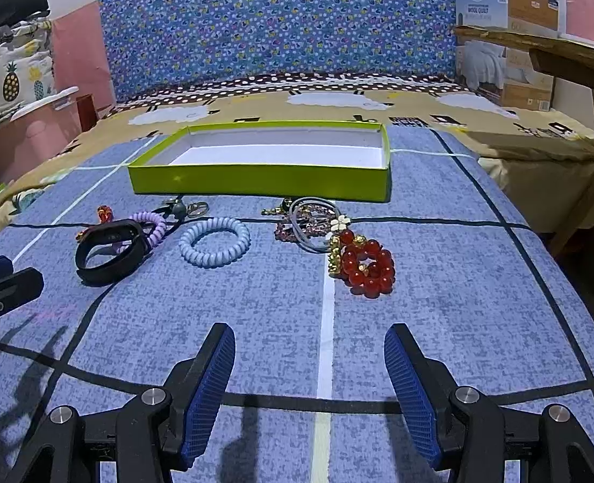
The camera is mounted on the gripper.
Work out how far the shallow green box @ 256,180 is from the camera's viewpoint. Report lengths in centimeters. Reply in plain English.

About 30.4 cm from the camera.

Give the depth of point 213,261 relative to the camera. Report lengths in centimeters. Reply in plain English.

22.7 cm from the camera.

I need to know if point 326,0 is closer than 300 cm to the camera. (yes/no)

Yes.

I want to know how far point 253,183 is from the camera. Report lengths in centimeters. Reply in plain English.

Approximately 30.7 cm.

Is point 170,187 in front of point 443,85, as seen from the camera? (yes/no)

Yes.

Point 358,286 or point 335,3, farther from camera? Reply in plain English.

Farther: point 335,3

